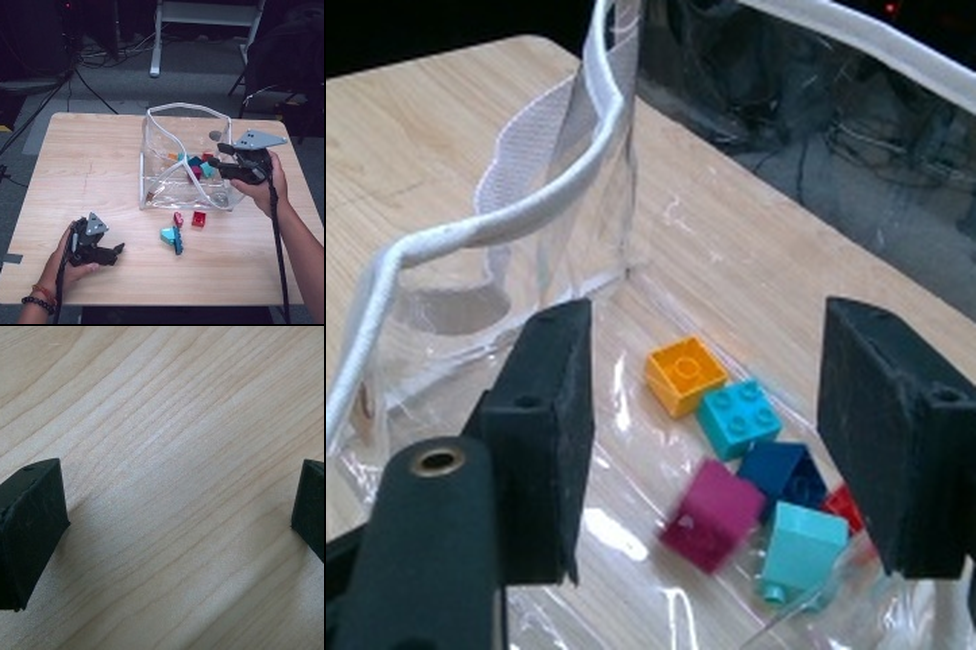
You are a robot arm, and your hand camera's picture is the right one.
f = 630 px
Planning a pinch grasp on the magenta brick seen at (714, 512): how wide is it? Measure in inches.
1.2 in or so.
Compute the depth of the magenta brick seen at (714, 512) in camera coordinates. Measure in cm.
It's 26.8 cm away.
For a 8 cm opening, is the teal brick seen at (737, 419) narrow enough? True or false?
true
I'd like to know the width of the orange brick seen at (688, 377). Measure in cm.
Something like 3.8 cm.
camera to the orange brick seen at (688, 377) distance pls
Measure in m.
Roughly 0.326 m from the viewpoint.
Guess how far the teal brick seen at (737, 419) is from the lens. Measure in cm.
It's about 31.5 cm away.
